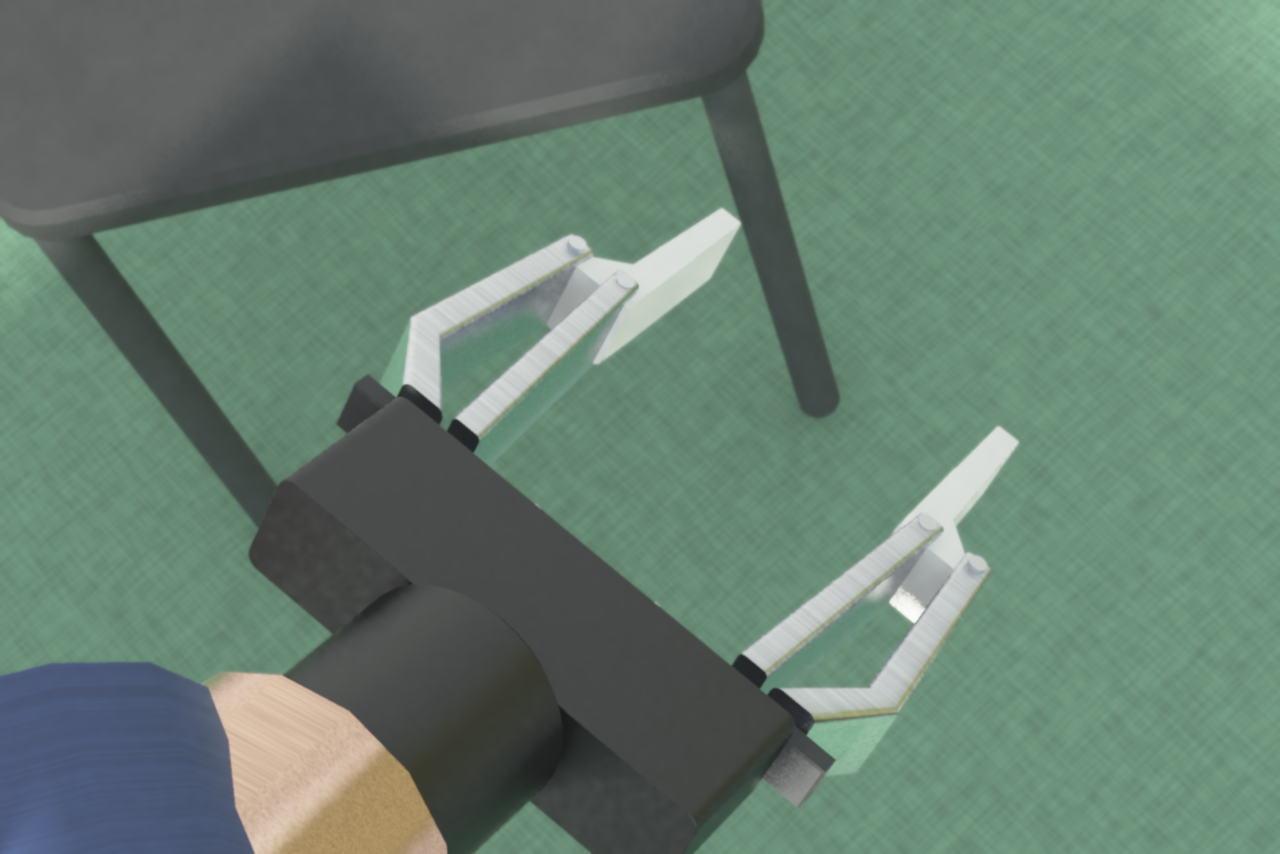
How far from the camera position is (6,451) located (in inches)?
82.61

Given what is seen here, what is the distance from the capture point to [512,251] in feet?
6.859

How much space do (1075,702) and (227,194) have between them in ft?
2.089

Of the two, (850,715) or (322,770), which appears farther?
(850,715)

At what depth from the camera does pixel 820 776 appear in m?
0.639

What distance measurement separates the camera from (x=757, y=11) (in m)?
1.597

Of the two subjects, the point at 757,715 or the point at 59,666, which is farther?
the point at 757,715

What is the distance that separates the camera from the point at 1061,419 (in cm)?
196.3

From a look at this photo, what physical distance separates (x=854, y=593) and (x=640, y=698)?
0.231 feet

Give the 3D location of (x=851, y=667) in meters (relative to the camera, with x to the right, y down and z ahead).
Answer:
(0.136, 0.154, 1.918)

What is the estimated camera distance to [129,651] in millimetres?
2016

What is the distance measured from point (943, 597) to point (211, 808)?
214mm

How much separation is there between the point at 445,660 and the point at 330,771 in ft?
0.158

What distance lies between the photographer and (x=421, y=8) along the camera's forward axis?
5.350ft

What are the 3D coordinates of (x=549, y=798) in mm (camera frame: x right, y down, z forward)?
(-19, 78, 625)

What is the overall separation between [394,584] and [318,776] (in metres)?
0.080

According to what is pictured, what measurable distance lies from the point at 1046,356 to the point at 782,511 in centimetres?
20.4

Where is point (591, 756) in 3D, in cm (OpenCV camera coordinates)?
(-1.0, 6.8, 61.3)

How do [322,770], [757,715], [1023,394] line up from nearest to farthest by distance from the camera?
[322,770] < [757,715] < [1023,394]

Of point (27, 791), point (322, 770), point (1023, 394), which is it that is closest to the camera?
point (27, 791)

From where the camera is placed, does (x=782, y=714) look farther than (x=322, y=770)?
Yes

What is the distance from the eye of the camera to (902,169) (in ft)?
6.762

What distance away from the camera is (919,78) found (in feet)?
6.852
